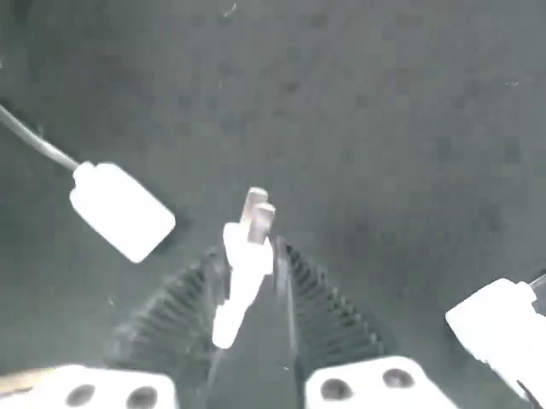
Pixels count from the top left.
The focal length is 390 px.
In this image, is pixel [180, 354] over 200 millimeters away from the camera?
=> No.
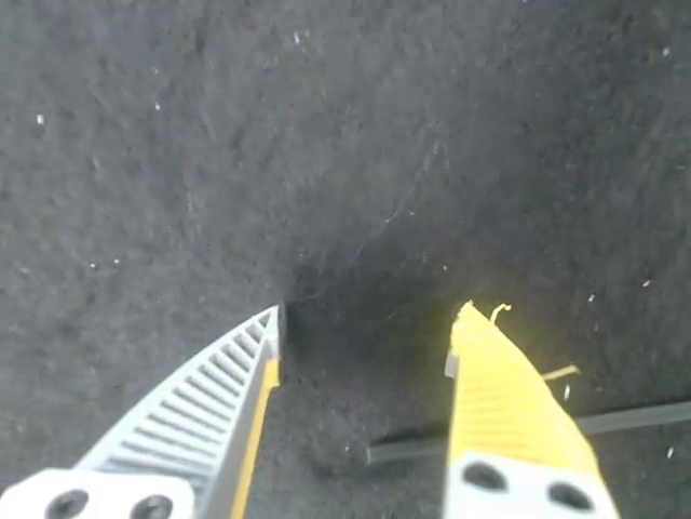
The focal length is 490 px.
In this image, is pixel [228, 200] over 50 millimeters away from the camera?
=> Yes.
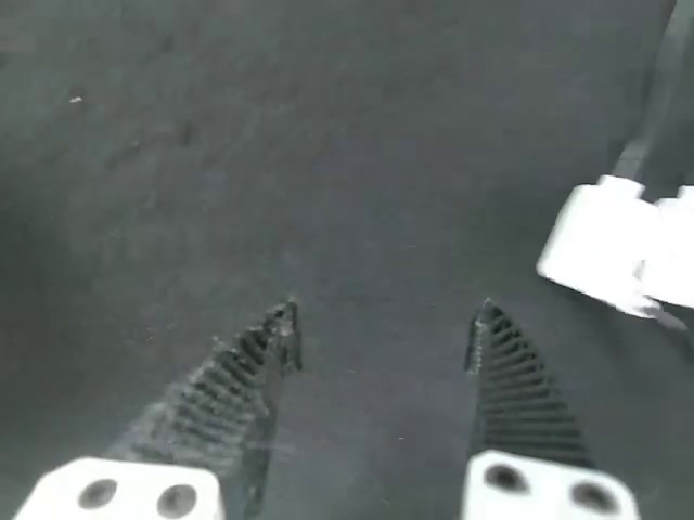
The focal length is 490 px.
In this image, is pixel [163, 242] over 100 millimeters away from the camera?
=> Yes.
